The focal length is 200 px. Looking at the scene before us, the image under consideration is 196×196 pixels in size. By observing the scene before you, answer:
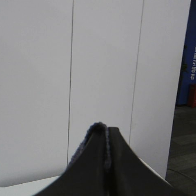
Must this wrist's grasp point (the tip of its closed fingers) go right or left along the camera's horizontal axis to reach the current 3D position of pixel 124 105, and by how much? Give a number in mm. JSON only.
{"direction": "right", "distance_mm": 153}

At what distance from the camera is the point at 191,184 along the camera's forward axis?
2.133 m

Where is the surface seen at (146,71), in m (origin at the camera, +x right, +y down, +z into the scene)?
(0.293, -0.162, 1.204)

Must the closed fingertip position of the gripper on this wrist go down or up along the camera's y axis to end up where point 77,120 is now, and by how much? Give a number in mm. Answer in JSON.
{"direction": "down", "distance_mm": 95}

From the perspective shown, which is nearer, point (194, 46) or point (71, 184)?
point (71, 184)

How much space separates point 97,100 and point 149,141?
20.73 inches

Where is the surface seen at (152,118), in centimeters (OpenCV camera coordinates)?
(36.3, 13.7, 133.7)

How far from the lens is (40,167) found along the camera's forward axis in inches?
42.34

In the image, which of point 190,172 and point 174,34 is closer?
point 174,34

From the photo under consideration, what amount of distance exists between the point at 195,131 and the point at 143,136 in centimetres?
255.8

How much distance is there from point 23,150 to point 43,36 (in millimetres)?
559

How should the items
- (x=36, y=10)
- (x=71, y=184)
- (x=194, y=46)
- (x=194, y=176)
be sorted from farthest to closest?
(x=194, y=46), (x=194, y=176), (x=36, y=10), (x=71, y=184)

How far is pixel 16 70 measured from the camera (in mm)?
904

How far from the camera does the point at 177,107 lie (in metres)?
4.875

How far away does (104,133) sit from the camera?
107mm

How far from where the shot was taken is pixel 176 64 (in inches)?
51.11

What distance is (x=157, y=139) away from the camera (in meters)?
1.412

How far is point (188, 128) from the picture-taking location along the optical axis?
3621 mm

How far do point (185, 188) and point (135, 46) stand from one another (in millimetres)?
1667

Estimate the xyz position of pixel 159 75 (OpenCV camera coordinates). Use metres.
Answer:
(0.386, -0.143, 1.258)

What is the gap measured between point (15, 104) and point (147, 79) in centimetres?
75.3

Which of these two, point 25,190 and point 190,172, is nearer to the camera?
point 25,190

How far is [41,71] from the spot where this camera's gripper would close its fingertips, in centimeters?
88.1

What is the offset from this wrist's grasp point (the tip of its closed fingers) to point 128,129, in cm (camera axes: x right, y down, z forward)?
(18.3, 16.8, 113.9)

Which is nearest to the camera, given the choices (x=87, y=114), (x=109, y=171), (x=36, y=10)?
(x=109, y=171)

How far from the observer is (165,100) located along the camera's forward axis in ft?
4.417

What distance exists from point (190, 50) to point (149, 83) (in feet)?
13.184
